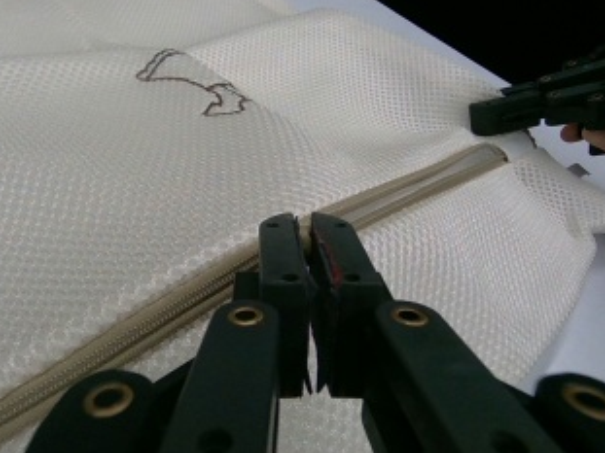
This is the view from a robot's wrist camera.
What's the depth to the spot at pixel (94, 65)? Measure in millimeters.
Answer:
About 225 mm
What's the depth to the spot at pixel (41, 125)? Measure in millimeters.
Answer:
About 191 mm
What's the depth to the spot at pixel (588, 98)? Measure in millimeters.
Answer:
About 252 mm
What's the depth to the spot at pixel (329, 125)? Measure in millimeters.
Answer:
About 285 mm
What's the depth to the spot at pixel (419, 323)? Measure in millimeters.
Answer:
About 70 mm
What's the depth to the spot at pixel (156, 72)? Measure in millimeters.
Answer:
About 243 mm
